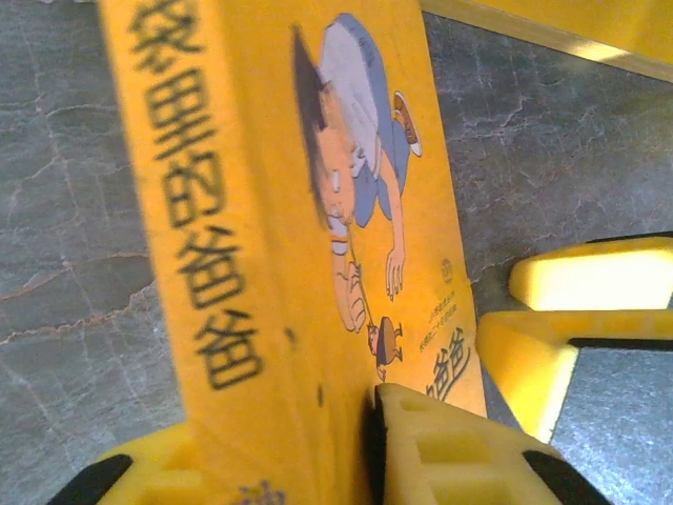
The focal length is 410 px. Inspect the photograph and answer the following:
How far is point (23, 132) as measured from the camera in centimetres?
11.5

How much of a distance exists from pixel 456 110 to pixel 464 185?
32mm

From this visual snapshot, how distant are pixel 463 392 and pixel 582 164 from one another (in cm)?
13.4

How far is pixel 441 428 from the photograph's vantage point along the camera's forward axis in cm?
7.1

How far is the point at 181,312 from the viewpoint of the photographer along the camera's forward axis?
0.175ft

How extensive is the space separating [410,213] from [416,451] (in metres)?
0.09

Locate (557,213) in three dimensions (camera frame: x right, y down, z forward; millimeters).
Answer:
(109, -20, 198)

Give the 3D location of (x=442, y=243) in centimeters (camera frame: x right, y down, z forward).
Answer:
(4.2, -0.4, 15.8)

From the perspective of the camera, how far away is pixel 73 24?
0.12 meters

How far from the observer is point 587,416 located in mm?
106

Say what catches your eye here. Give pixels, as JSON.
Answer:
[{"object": "yellow book", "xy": [273, 210]}]

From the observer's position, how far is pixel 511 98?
0.19 metres

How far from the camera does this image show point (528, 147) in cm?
19.2

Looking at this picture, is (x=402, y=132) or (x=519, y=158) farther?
(x=519, y=158)

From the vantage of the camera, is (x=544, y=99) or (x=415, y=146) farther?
(x=544, y=99)

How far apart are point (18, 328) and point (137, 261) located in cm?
3.5

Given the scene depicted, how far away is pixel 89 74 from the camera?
122mm

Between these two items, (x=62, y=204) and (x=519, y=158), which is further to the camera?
(x=519, y=158)
